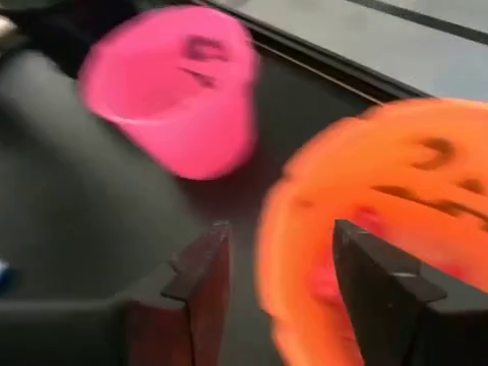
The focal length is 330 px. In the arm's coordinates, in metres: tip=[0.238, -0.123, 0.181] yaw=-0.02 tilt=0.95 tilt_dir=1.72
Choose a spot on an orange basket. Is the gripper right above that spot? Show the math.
Orange basket: pixel (456, 203)
Going straight down, the gripper lands at: (305, 294)
Offset right in the image: about 0.099 m
Offset up in the image: about 0.059 m
Image right, in the arm's axes = (cos(yaw), sin(yaw)) = (cos(-0.02), sin(-0.02)) = (1.000, -0.020)
Image up, in the arm's axes = (-sin(yaw), cos(yaw)) = (0.020, 1.000)
Move = offset right * image right + offset up * image up = 0.099 * (1.000, -0.020) + 0.059 * (0.020, 1.000) = (0.100, 0.057) m
New position = tip + move = (0.238, -0.123) + (0.100, 0.057) = (0.338, -0.066) m
Length of the move = sqrt(0.100^2 + 0.057^2) = 0.115 m
Lined up (within 0.02 m)? 0.115 >= 0.02, so no
